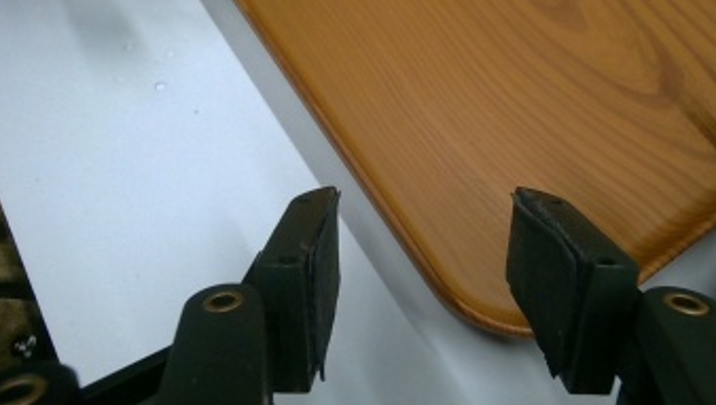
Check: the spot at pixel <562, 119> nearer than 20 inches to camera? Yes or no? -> Yes.
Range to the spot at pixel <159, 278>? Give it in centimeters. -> Around 13.9 centimeters.
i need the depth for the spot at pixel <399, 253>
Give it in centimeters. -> 14.3 centimeters, roughly.
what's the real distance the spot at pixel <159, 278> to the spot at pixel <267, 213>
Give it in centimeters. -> Best guess: 3.7 centimeters.
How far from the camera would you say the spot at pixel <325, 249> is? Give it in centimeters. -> Somewhere near 8.7 centimeters.
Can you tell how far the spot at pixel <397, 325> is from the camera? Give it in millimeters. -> The camera is 135 millimeters from the spot at pixel <397, 325>.
